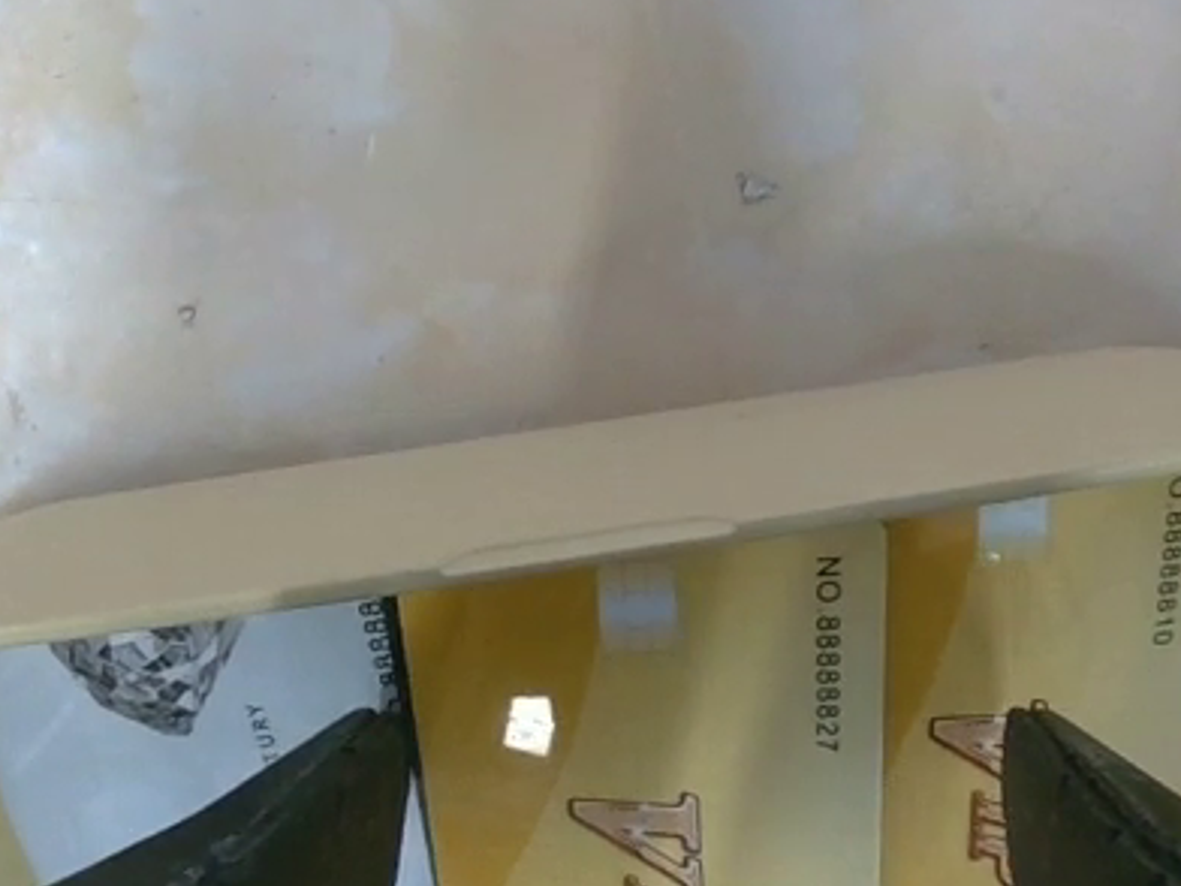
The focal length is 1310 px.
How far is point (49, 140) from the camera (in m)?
0.135
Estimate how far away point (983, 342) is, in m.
0.151
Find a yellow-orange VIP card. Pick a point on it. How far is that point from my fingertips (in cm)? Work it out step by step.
Where the fingertips would meet: pixel (699, 736), depth ~ 14.9 cm
Yellow-orange VIP card: pixel (646, 694), depth ~ 14.4 cm
Forward = object depth - fingertip depth = 14.4 - 14.9 = -0.5 cm
Right of the fingertips ~ -0.6 cm
Down from the fingertips ~ -0.5 cm
Straight-line distance = sqrt(forward**2 + right**2 + down**2) = sqrt((-0.5)**2 + (-0.6)**2 + (-0.5)**2) = 0.9 cm
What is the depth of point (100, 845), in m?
0.157
